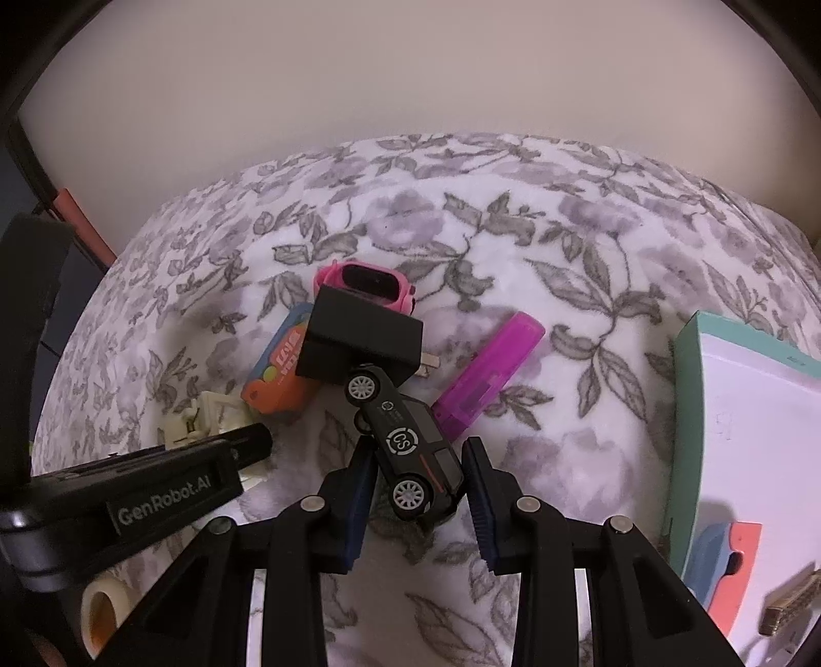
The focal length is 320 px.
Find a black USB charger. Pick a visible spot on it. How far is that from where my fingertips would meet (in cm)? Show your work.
Where the fingertips would meet: at (418, 448), depth ≈ 12.9 cm
Black USB charger: at (362, 341), depth ≈ 12.3 cm
Ahead = object depth − fingertip depth = 12.3 − 12.9 = -0.6 cm
Right of the fingertips ≈ -2.2 cm
Down from the fingertips ≈ -4.4 cm
Straight-line distance = √(ahead² + right² + down²) = √((-0.6)² + (-2.2)² + (-4.4)²) = 5.0 cm
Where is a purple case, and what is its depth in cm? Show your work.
Position in the image: (487, 374)
Opposite edges: (471, 361), (502, 388)
Size in pixels = √((502 − 471)² + (388 − 361)²) = 41 px
Real size ≈ 2.0 cm
Depth = focal length × real size ÷ size in pixels = 320 × 2.0 ÷ 41 = 15.6 cm
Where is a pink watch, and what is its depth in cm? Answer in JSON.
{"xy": [367, 282], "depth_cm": 18.3}
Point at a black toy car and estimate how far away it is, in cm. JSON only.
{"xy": [410, 451], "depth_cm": 10.2}
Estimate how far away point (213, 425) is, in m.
0.124
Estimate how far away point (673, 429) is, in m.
0.119
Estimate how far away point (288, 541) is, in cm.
6.2
